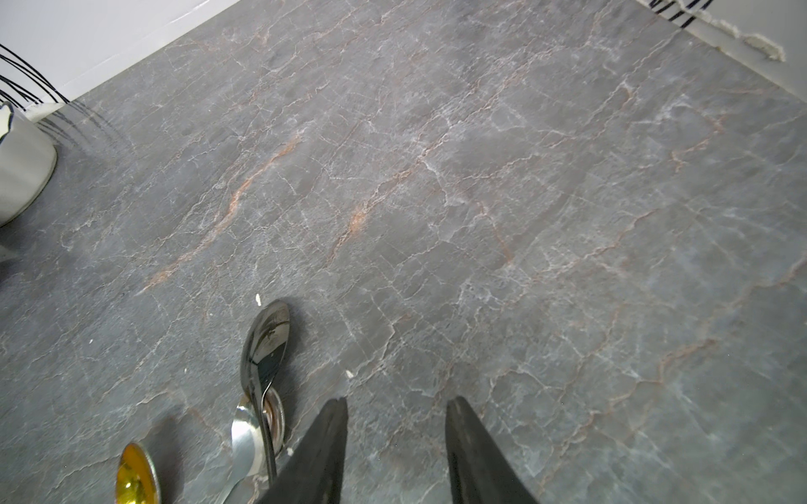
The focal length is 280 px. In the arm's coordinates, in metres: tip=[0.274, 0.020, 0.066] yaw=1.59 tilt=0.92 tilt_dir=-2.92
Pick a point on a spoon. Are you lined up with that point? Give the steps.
Spoon: at (267, 337)
Going straight down, the gripper lands at: (425, 404)
Offset right in the image ≈ -0.097 m
Offset up in the image ≈ 0.035 m
Image right, in the arm's axes = (cos(yaw), sin(yaw)) = (cos(1.59), sin(1.59)) = (-0.019, 1.000)
Image up, in the arm's axes = (-sin(yaw), cos(yaw)) = (-1.000, -0.019)
Move = offset right · image right + offset up · image up = -0.097 · (-0.019, 1.000) + 0.035 · (-1.000, -0.019) = (-0.033, -0.098) m
Goal = tip + move = (0.274, 0.020) + (-0.033, -0.098) = (0.241, -0.078) m
Distance to move = √((-0.033)² + (-0.098)²) = 0.103 m
Lined up (within 0.02 m)? 0.103 ≥ 0.02, so no
